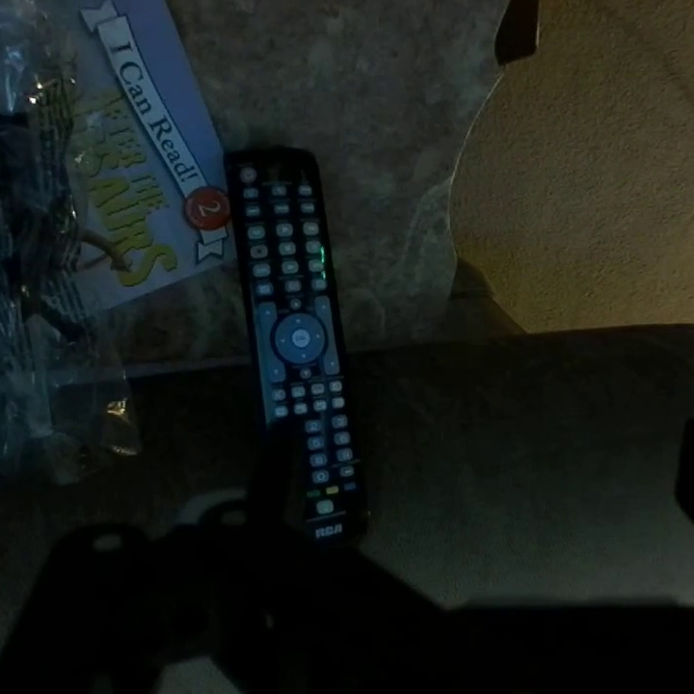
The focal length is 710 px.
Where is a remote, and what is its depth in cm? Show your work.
Position in the image: (295, 328)
Edge pixels: (252, 353), (342, 340)
Size in the image = sqrt((342 - 252)^2 + (353 - 340)^2) = 91 px
Actual size: about 4.6 cm
Depth = focal length * actual size / size in the image = 710 * 4.6 / 91 = 35.9 cm
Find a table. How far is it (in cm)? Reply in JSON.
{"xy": [368, 114], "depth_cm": 39.2}
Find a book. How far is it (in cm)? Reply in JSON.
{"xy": [154, 145], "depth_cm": 36.0}
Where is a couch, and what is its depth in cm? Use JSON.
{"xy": [560, 413], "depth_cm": 45.1}
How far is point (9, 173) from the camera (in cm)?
30.7
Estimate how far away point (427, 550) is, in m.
0.397
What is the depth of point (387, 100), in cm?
39.2
